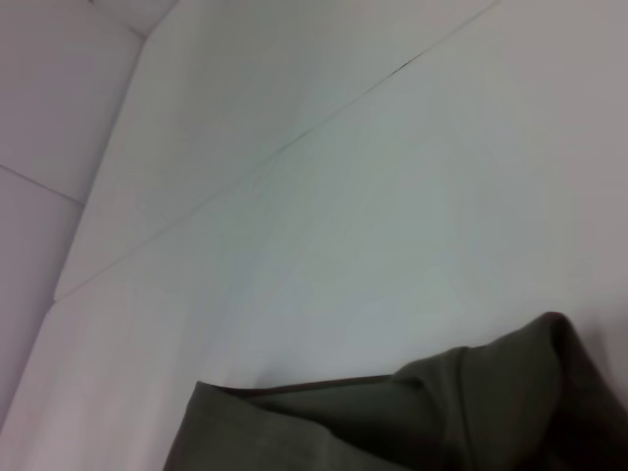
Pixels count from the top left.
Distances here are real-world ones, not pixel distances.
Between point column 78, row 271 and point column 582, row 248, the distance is 0.77 m.
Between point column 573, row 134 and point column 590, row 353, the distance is 0.11 m.
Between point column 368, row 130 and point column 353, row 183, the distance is 0.04 m.
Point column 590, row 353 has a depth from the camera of 0.23 m.
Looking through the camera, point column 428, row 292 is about 0.31 m away.
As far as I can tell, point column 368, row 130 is 0.43 m from the camera.
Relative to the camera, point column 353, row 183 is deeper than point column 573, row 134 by 0.13 m.
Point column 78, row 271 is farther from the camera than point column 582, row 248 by 0.61 m.
